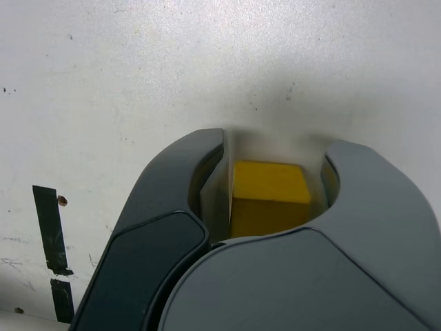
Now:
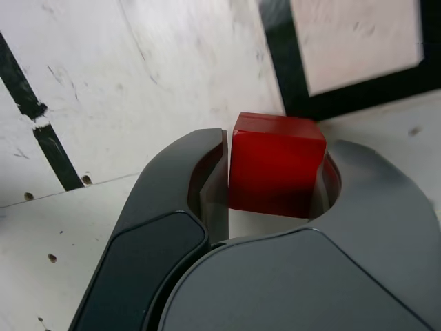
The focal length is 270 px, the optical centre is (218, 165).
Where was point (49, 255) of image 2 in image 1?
out of view
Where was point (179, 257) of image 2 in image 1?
on the gripper
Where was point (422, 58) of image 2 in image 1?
out of view
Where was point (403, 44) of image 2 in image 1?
out of view
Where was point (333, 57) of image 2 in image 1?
out of view
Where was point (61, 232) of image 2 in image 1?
out of view
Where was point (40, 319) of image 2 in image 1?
out of view
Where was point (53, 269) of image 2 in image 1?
out of view
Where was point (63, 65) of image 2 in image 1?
hidden
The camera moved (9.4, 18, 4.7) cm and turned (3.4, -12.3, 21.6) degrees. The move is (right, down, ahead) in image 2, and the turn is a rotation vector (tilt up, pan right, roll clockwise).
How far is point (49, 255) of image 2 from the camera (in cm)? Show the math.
Match in image 1: out of view, so can't triangulate
Depth ≈ 25.0 cm
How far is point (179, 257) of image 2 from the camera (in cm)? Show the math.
Match in image 1: it moves with the camera, so can't triangulate
Depth ≈ 6.5 cm
